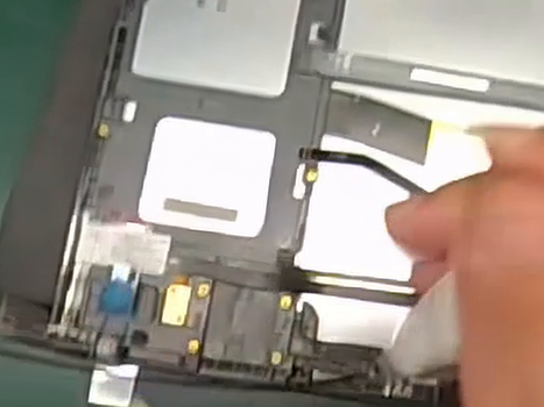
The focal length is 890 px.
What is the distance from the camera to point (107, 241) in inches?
9.60

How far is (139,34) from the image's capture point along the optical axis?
25.3 cm

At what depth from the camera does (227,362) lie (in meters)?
0.239

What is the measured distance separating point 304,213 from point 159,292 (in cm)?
4.3

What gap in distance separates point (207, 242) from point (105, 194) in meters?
0.030

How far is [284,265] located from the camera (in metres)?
0.240

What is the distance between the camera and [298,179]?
24.2 cm

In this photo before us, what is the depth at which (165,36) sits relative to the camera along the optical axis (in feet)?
0.828

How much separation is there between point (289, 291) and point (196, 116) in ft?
0.176

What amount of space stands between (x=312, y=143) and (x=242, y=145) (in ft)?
0.062

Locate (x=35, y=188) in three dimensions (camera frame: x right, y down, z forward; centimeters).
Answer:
(-6.2, -0.4, 25.7)

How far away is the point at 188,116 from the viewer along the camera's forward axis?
9.82 inches

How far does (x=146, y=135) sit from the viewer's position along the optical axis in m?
0.249

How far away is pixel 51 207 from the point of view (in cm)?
25.7

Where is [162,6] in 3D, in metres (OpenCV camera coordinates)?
(-0.028, -0.054, 0.253)

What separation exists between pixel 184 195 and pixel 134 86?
33mm

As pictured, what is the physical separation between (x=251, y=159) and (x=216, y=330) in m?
0.046

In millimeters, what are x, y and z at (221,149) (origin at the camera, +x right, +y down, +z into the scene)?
(-12, -15, 247)
